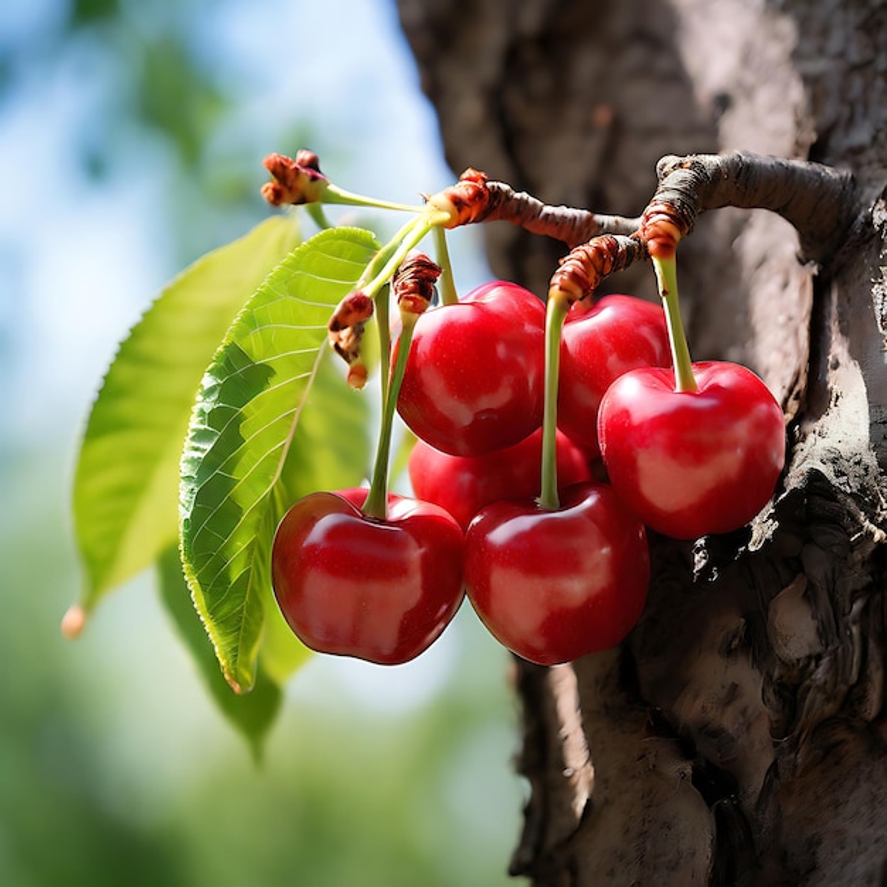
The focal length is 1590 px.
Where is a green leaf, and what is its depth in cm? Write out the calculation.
Pixel: (269, 441)
Endpoints: (231, 683), (325, 233)
Span in the image = sqrt((325 - 231)^2 + (683 - 233)^2) = 460 px
Real span ≈ 6.2 cm
Depth = focal length * real span / span in the image = 1590 * 6.2 / 460 = 21.4 cm
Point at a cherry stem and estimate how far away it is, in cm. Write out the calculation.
Pixel: (550, 401)
Endpoints: (550, 509), (556, 294)
Span in the image = sqrt((556 - 550)^2 + (509 - 294)^2) = 215 px
Real span ≈ 2.7 cm
Depth = focal length * real span / span in the image = 1590 * 2.7 / 215 = 20.0 cm
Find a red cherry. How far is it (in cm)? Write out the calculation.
Pixel: (367, 575)
Endpoints: (271, 558), (462, 591)
Span in the image = sqrt((462 - 271)^2 + (591 - 558)^2) = 194 px
Real span ≈ 2.5 cm
Depth = focal length * real span / span in the image = 1590 * 2.5 / 194 = 20.5 cm
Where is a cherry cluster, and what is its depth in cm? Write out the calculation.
Pixel: (532, 482)
Endpoints: (281, 605), (748, 371)
Span in the image = sqrt((748 - 281)^2 + (605 - 371)^2) = 522 px
Real span ≈ 6.7 cm
Depth = focal length * real span / span in the image = 1590 * 6.7 / 522 = 20.4 cm
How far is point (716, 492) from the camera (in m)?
0.194
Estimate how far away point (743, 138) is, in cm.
28.8
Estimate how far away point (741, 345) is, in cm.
27.3
